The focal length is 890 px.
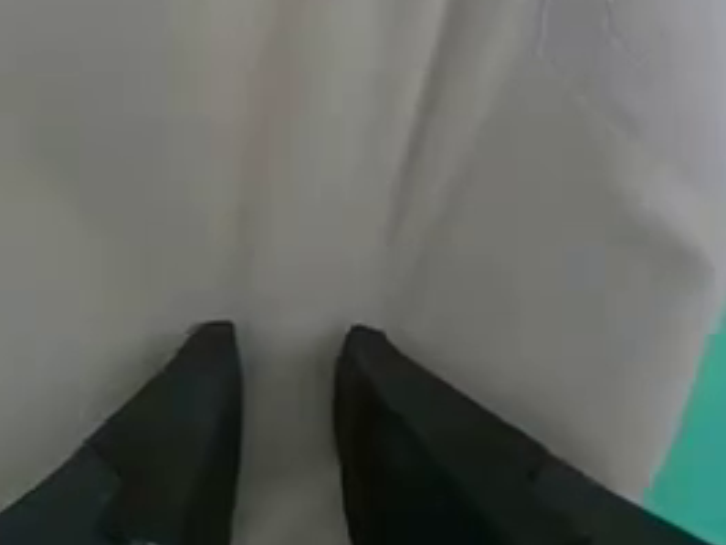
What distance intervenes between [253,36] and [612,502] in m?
0.07

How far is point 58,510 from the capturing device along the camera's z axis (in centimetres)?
6.1

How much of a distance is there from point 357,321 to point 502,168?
1.08 inches

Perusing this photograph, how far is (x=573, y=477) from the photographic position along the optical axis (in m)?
0.07

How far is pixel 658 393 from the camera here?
0.12 m

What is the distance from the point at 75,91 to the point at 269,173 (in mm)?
26

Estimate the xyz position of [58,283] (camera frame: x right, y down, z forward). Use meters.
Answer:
(-0.036, 0.001, 0.100)

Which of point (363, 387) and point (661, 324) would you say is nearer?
point (363, 387)

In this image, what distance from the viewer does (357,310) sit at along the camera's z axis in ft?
0.37

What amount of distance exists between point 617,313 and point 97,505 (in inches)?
3.10

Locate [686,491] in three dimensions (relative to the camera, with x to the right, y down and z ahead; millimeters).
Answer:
(42, 29, 132)

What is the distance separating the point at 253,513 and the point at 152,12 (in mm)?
62

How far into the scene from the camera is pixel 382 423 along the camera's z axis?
8.6 centimetres

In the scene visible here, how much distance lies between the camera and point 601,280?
0.398ft

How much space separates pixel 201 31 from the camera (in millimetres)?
108

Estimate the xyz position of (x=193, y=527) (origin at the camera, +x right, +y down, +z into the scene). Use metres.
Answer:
(-0.013, 0.019, 0.066)

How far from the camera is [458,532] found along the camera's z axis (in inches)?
2.75

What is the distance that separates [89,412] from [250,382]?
0.065ft

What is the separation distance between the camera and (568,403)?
0.12 metres

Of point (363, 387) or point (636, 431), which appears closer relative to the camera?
point (363, 387)
